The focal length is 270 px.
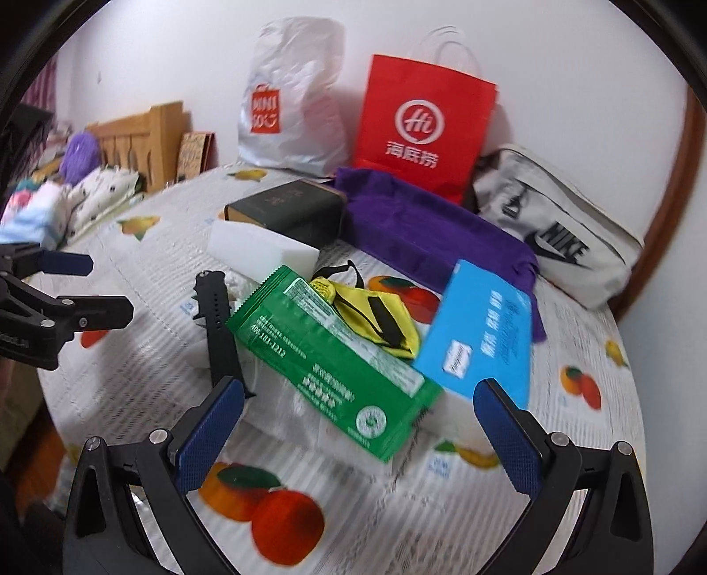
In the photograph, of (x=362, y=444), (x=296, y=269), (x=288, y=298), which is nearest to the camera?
(x=362, y=444)

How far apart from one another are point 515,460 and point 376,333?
14.3 cm

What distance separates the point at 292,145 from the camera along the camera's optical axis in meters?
0.438

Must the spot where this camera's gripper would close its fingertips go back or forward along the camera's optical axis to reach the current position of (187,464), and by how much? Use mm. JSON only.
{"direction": "back", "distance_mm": 72}

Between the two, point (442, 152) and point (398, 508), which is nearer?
point (398, 508)

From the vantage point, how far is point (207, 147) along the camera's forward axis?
69.2cm

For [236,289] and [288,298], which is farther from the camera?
[236,289]

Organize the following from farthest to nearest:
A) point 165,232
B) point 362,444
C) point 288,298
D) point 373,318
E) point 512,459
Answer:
point 165,232 → point 373,318 → point 288,298 → point 362,444 → point 512,459

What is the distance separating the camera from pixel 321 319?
15.7cm

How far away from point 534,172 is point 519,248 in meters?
0.136

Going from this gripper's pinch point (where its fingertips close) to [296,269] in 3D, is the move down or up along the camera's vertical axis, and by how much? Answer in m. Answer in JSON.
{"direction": "up", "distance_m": 0.059}

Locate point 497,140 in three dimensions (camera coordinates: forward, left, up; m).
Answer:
(0.447, -0.292, 0.337)

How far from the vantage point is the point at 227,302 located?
0.650 ft

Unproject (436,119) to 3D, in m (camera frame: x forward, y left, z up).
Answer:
(0.381, -0.134, 0.313)

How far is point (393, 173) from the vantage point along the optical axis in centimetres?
47.7

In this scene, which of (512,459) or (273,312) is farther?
(273,312)

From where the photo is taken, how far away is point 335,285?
230 millimetres

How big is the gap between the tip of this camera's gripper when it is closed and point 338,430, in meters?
0.044

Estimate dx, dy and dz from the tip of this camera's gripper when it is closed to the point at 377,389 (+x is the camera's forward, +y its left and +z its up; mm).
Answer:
(16, -9, -13)

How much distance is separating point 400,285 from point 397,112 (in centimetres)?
33.6

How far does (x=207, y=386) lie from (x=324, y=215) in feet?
0.684

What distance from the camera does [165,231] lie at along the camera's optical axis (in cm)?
29.6

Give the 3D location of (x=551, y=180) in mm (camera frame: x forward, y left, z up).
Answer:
(337, -319, 200)

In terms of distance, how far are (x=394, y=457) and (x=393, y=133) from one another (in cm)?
49.3

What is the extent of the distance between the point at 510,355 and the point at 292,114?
0.483 m

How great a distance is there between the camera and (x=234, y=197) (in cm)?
39.1

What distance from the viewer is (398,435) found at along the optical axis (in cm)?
13.9
